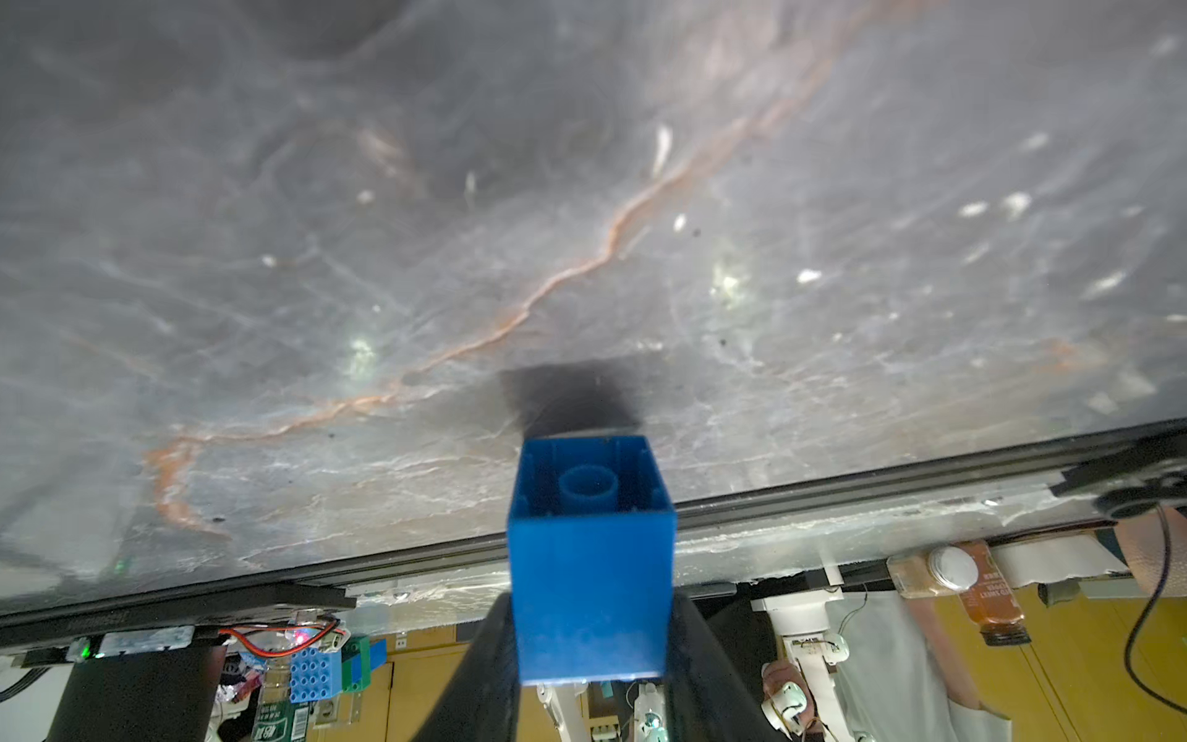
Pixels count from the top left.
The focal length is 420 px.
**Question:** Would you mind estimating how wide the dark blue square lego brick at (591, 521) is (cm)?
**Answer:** Around 3.1 centimeters, I'd say.

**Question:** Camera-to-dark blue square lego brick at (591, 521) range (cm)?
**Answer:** About 7.7 centimeters.

